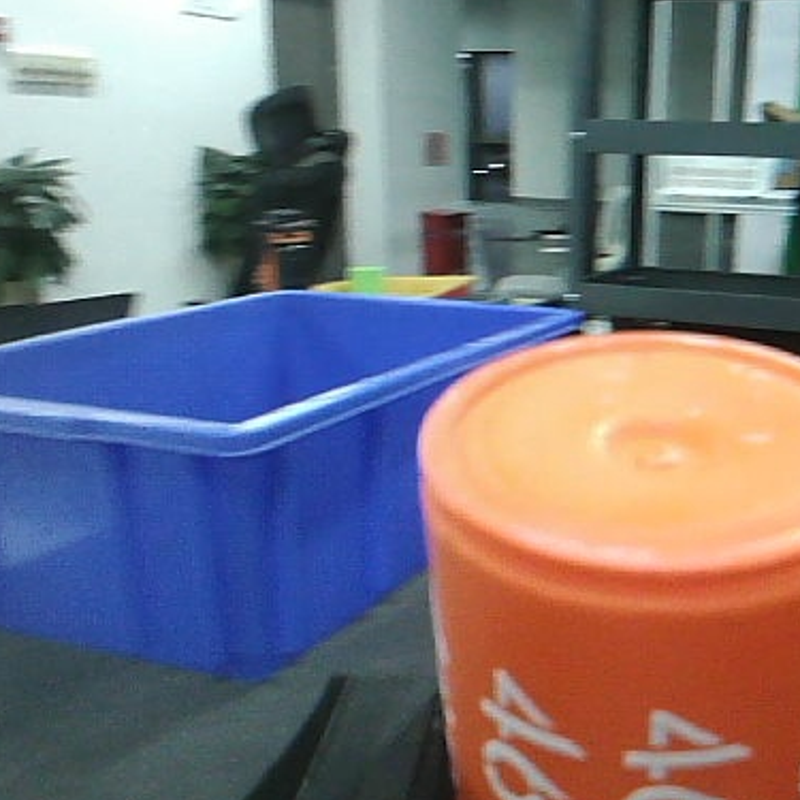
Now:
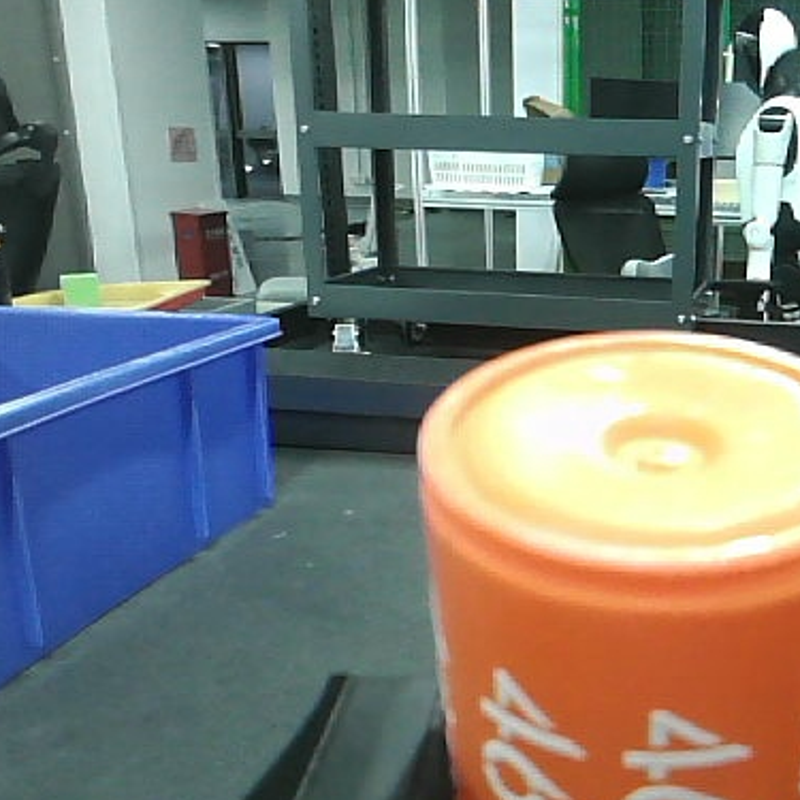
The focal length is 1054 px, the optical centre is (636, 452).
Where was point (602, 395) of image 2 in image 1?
moved
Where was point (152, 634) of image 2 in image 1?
hidden
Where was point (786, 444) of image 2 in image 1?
moved
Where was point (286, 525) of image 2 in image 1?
hidden
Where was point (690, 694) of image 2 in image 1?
moved
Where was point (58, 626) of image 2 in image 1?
[402, 576]
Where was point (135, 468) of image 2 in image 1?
hidden
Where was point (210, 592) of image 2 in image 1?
hidden
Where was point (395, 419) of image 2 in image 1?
hidden
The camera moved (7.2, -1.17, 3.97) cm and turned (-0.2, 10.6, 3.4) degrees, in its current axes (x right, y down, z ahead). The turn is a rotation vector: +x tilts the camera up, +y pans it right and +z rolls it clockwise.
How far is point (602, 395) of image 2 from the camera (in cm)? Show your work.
Same point in image 1: it moved, so can't triangulate
Estimated depth ≈ 10.7 cm
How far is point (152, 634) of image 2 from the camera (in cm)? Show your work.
Same point in image 1: hidden, so can't triangulate
Estimated depth ≈ 73.6 cm
